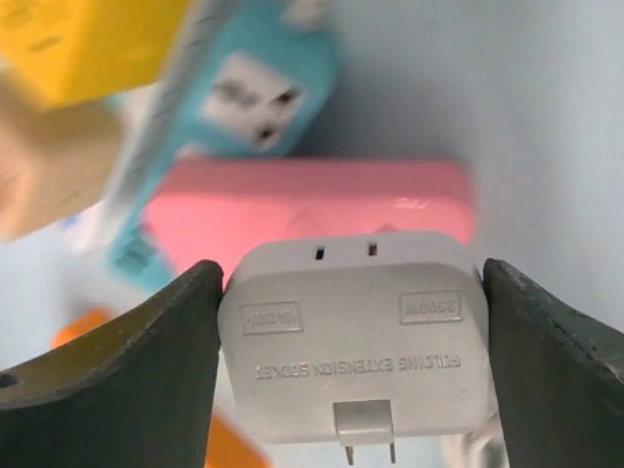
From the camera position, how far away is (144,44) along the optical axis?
0.242m

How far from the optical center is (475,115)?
23.6cm

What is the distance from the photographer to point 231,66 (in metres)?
0.237

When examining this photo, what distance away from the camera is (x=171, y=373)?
103mm

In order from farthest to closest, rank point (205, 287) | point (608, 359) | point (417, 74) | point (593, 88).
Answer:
point (417, 74) → point (593, 88) → point (205, 287) → point (608, 359)

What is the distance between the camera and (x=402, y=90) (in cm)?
24.8

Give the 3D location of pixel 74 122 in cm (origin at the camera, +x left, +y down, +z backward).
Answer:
(10.8, -5.1, -27.4)

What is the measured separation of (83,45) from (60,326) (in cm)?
27.4

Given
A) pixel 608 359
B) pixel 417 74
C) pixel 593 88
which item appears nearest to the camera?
pixel 608 359

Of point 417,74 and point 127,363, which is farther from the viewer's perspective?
point 417,74

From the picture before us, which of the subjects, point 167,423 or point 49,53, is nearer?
point 167,423

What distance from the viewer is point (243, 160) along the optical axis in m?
0.254

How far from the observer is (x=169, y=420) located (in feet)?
0.340

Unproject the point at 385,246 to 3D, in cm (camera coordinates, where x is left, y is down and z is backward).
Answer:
(-1.8, 0.3, -14.1)

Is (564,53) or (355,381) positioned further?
(564,53)

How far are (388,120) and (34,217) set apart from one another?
165 mm

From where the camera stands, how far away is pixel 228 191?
0.238 m

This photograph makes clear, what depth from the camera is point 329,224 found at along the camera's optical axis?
234 mm

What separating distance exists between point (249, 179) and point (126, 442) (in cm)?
16.5

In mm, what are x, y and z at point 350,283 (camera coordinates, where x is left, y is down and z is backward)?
(-9, 11, -138)

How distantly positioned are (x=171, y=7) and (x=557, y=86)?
157 mm

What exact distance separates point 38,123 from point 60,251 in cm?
16.2

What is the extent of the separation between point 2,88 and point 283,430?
8.10 inches
